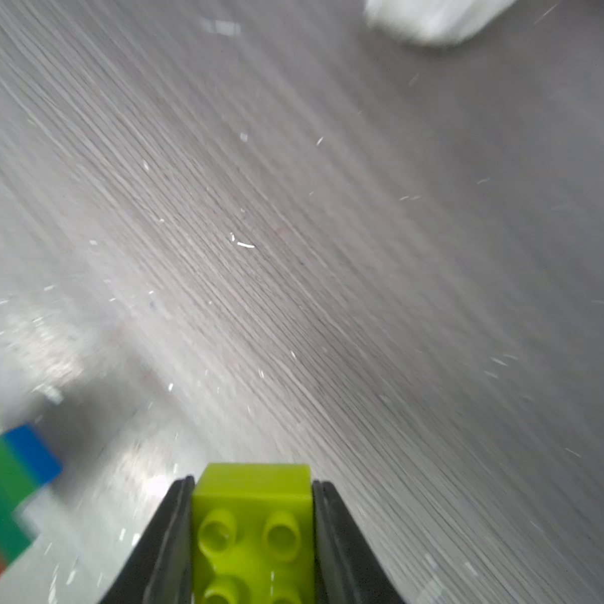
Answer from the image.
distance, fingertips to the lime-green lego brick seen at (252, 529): 1.2 cm
